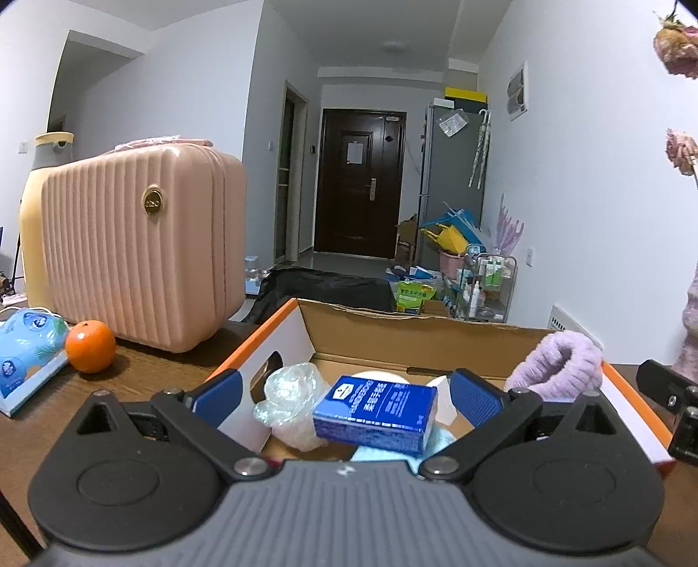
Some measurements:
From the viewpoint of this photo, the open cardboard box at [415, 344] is 35.0 cm away.
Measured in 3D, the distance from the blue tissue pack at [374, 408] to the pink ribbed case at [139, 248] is 28.0 cm.
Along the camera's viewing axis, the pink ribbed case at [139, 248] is 29.1 cm out.
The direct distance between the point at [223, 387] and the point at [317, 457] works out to 14.1 cm.
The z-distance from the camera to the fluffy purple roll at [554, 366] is 25.4 cm.
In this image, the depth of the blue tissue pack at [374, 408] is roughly 19.9 cm.
